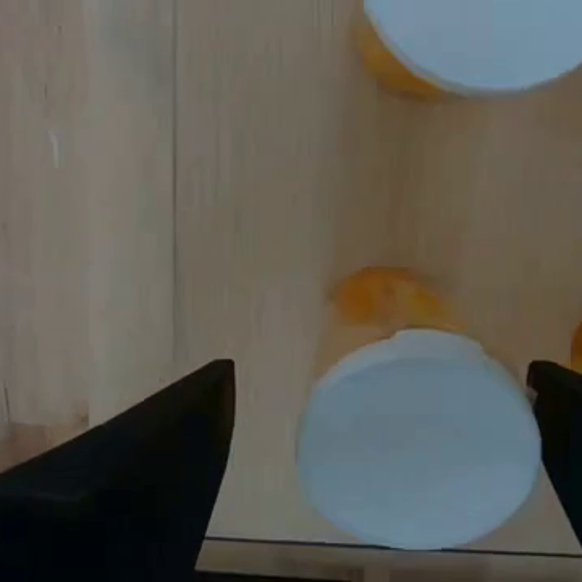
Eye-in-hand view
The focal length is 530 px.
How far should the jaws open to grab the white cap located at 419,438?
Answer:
Edge to edge, the white cap located at 419,438 spans 4.1 cm.
